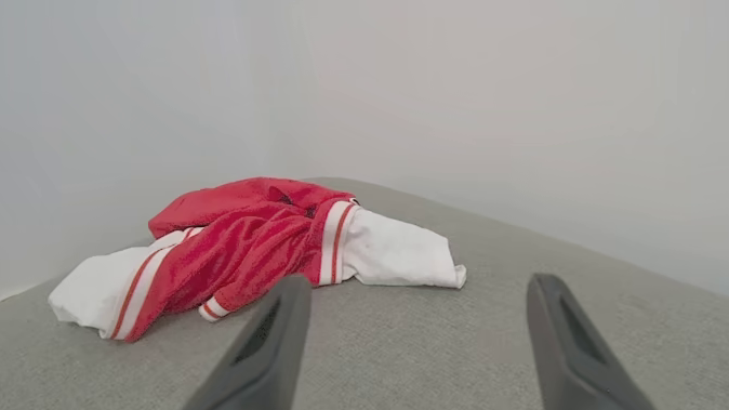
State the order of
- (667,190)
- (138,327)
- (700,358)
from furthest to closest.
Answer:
(667,190) > (138,327) > (700,358)

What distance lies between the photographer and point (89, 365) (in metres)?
0.384

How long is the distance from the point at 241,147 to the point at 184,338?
0.727 meters

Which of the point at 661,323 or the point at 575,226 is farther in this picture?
the point at 575,226

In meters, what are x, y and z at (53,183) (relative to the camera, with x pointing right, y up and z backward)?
(-0.491, 0.034, -0.887)

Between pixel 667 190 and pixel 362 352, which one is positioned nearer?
pixel 362 352

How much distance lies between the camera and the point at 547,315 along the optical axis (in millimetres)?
91

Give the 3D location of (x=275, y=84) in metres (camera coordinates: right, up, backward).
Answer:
(-0.150, 0.205, -0.931)

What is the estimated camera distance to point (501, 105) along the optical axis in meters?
0.621

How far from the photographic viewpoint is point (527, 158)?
623mm

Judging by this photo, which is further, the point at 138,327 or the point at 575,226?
the point at 575,226

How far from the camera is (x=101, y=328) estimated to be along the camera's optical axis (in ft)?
1.268

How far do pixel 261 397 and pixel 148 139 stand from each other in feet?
3.143

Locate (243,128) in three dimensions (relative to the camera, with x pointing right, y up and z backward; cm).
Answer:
(-23.2, 14.9, -106.6)

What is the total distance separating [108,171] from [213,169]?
18.5cm

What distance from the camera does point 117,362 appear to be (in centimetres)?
38.0

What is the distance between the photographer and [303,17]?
81.5cm

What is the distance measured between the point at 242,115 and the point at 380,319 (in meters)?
0.764

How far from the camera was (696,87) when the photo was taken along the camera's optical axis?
47.1 centimetres

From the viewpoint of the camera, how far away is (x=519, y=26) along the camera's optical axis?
0.568 m

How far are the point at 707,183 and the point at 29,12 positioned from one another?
90.2 centimetres

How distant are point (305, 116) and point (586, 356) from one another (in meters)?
0.850

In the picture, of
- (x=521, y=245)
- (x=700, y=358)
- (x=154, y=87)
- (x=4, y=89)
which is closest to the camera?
(x=700, y=358)
